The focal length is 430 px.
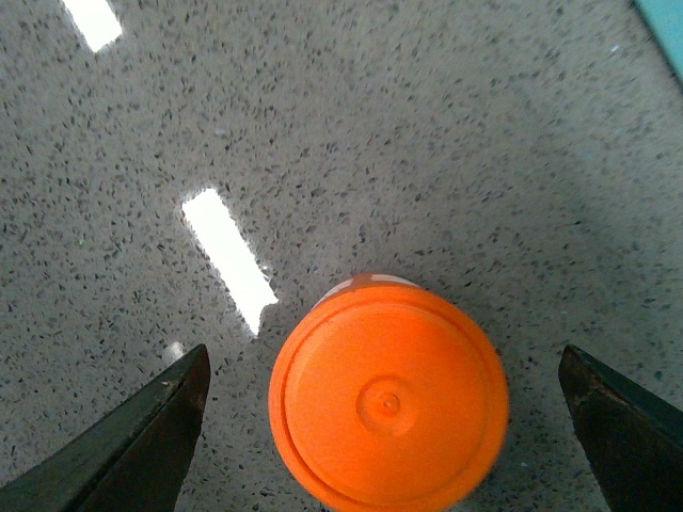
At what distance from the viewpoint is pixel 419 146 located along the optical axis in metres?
0.157

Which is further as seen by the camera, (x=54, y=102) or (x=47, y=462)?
(x=54, y=102)

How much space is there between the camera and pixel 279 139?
15.8cm

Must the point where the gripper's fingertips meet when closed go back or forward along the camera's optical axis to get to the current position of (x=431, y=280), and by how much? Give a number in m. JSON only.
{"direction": "forward", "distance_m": 0.056}

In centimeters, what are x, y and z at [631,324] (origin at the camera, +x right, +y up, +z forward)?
(10.5, -2.3, 15.3)

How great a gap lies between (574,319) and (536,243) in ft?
0.102

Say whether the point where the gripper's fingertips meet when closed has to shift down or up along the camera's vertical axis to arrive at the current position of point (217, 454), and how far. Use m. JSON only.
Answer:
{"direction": "down", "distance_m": 0.051}

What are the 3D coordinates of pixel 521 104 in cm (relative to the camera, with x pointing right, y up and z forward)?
(6.6, 5.8, 15.5)

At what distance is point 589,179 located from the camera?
0.154 metres

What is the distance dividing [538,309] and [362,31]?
12.2 centimetres

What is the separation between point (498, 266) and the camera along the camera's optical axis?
15.5cm

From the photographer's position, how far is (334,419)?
80 mm

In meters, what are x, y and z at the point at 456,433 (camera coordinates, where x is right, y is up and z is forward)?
(0.021, -0.032, 0.079)

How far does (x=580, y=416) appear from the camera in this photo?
9.2cm

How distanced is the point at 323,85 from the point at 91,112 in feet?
0.296

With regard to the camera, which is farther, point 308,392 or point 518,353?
point 518,353

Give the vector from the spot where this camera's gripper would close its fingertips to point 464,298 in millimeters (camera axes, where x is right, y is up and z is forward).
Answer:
(37, 9, 56)

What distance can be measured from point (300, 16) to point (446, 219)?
9.4cm

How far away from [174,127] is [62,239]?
6.1 centimetres

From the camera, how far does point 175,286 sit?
160mm

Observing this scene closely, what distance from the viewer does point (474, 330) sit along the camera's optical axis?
80mm

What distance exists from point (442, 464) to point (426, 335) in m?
0.024

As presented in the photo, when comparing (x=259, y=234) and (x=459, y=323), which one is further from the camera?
(x=259, y=234)

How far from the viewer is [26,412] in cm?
16.3

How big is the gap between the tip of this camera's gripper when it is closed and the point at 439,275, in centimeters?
6.5
